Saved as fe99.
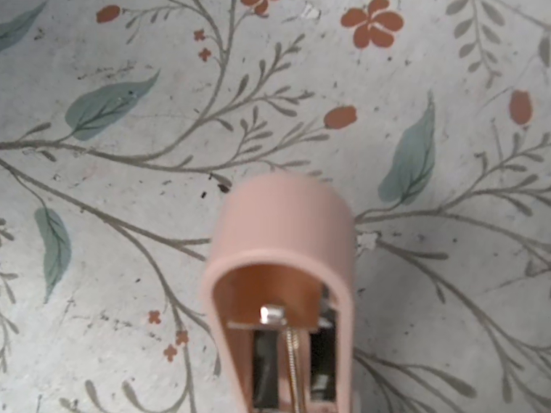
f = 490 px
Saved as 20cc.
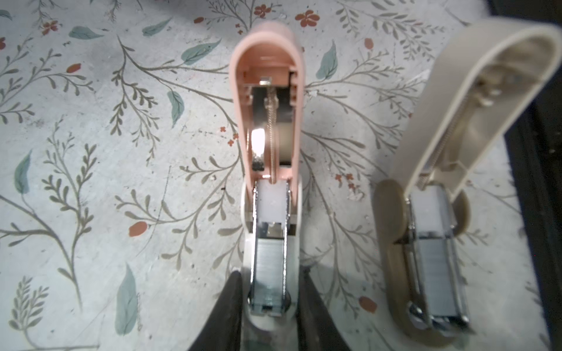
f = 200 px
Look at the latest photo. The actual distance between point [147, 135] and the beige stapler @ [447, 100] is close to 15.0 centimetres.
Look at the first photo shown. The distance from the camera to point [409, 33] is 15.0 centimetres.
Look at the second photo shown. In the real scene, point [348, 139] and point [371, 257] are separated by 6.1 centimetres, point to point.
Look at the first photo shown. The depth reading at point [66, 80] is 16.3 centimetres.
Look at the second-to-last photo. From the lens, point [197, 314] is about 13.4 centimetres away.
